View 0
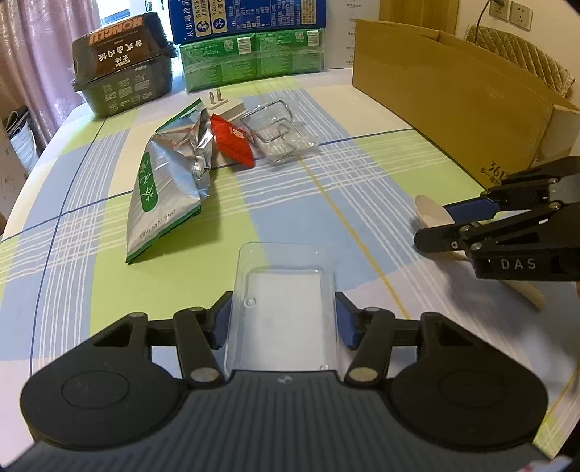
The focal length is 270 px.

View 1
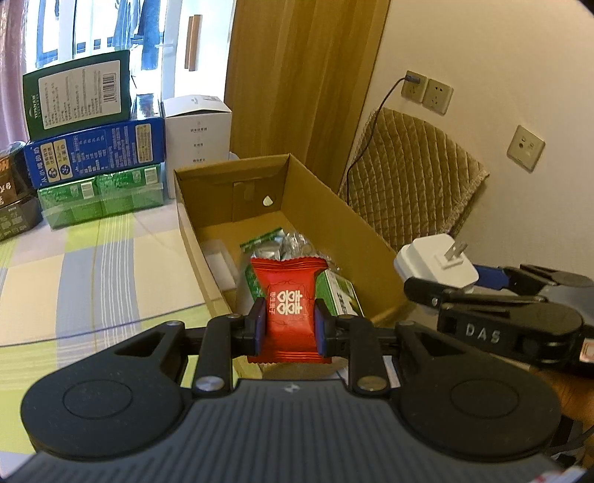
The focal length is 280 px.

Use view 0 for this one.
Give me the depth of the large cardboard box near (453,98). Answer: Around 23.5 centimeters
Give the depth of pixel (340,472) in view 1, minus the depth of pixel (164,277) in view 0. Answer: -15.2 centimeters
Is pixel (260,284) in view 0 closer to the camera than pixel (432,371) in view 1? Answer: No
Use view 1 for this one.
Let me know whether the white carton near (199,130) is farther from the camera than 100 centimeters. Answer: No
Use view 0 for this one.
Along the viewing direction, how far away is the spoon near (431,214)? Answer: Around 19.3 centimeters
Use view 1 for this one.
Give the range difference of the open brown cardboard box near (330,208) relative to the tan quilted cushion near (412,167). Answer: Around -29.1 centimeters
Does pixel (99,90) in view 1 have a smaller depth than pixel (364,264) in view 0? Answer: No
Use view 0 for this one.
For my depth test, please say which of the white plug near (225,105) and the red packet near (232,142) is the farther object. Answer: The white plug
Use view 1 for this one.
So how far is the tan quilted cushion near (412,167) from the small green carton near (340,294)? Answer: Around 51.5 centimeters
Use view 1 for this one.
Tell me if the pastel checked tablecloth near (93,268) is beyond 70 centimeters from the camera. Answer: No
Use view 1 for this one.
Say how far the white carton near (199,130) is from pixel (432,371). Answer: Around 52.1 centimeters
